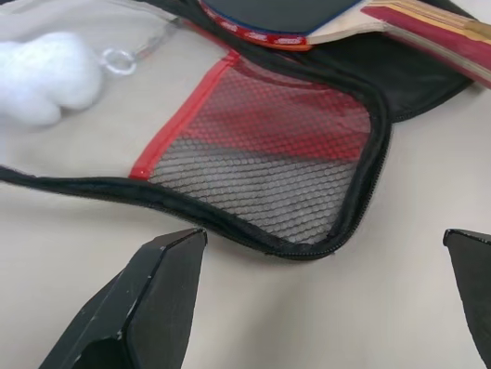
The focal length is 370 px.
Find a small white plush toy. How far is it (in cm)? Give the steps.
Pixel: (52, 72)
Endpoints: (51, 33), (51, 124)
Apparent size = 124 - 33 = 91 px
Physical size ≈ 4.6 cm
Depth = focal length * physical size / apparent size = 370 * 4.6 / 91 = 18.7 cm
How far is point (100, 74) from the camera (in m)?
0.21
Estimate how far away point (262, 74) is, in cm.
21.7
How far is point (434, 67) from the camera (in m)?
0.21
